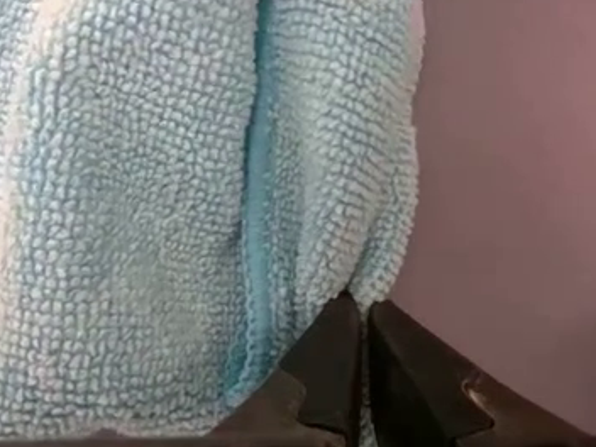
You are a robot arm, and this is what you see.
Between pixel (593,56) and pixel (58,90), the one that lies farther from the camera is pixel (593,56).
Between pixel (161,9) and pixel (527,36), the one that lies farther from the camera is pixel (527,36).
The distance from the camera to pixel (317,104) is ten centimetres.
